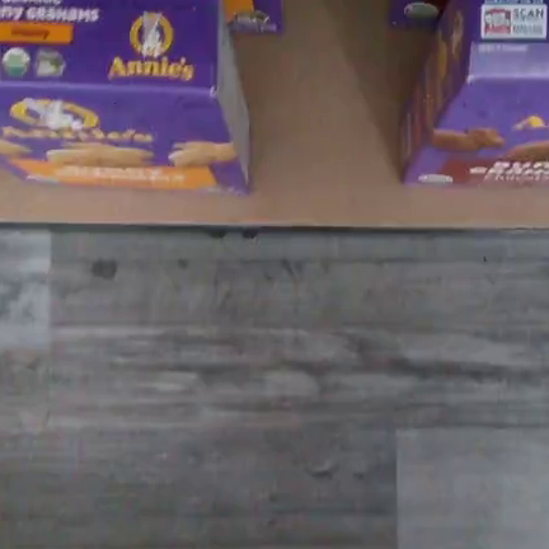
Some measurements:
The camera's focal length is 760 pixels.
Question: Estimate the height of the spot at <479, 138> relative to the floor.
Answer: about 0.189 metres

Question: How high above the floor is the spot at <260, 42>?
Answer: about 0.071 metres

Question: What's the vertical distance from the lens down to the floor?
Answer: about 0.556 metres

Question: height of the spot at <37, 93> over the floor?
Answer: about 0.264 metres

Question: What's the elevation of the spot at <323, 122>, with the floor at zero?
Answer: about 0.070 metres

